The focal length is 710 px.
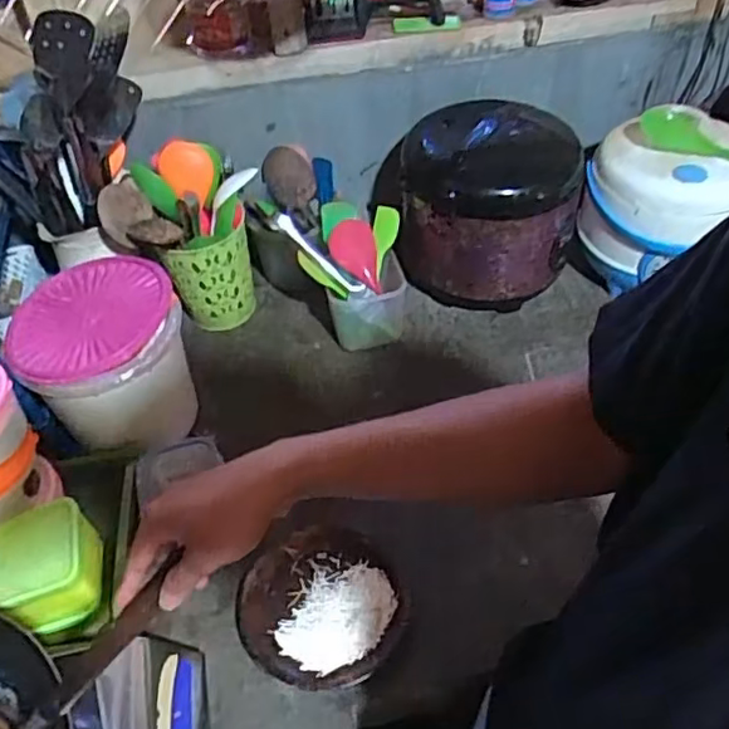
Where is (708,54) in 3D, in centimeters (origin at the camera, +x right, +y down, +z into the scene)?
(55.1, -49.6, 114.4)

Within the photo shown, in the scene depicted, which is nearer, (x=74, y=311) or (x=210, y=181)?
(x=74, y=311)

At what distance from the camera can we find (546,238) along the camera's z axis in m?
1.020

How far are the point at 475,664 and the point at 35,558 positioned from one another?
1.560 feet

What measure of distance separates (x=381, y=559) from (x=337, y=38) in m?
0.767

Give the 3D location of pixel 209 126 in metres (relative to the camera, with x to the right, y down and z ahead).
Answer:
(-0.236, -0.362, 1.085)

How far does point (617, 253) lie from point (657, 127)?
7.20 inches

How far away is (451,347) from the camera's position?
1094mm

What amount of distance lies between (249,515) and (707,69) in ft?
3.595

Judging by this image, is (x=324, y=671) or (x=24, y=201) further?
(x=24, y=201)

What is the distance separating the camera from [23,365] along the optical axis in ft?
2.725

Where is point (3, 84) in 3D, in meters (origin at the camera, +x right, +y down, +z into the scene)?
(-0.532, -0.411, 1.050)

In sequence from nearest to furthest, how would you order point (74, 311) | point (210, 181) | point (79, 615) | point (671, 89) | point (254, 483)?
point (254, 483)
point (79, 615)
point (74, 311)
point (210, 181)
point (671, 89)

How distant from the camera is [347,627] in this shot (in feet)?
2.581

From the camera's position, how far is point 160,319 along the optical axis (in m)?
0.880

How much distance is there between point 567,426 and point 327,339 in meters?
0.663

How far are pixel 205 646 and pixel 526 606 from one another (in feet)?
1.170

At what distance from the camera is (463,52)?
3.549 ft

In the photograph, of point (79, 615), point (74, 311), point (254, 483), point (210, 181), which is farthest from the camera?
point (210, 181)

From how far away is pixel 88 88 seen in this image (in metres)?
0.853

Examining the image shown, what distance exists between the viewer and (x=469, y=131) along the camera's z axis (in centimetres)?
101.9

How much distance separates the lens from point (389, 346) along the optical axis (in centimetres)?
108.6

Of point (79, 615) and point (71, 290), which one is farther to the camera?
point (71, 290)
